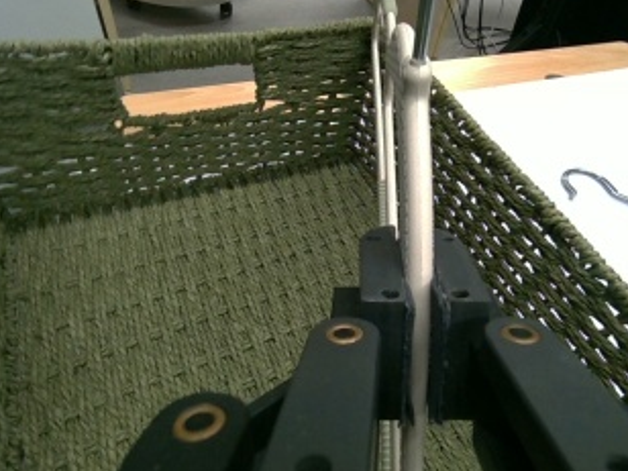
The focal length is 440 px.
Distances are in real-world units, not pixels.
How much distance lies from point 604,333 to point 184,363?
0.217 meters

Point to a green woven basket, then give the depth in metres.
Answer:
(133, 300), 0.280 metres

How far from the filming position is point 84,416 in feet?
0.777

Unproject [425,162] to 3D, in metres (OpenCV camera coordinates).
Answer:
(0.022, -0.014, 0.084)

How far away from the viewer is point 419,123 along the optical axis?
0.276ft

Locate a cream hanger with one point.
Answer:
(416, 198)

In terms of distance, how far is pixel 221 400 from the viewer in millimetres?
62

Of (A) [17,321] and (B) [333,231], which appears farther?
(B) [333,231]

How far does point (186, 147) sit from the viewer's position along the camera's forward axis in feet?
1.038

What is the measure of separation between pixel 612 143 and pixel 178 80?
4.417 ft

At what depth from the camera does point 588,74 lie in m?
0.549

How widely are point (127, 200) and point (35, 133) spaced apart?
0.071 meters

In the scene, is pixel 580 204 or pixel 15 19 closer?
pixel 580 204

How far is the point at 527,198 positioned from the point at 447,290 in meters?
0.157

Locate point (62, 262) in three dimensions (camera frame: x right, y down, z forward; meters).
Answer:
(-0.156, 0.017, 0.294)

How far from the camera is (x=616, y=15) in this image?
1.190 meters

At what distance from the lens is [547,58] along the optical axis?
0.609 metres

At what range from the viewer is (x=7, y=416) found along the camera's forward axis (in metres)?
0.228

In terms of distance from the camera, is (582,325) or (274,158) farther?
(274,158)
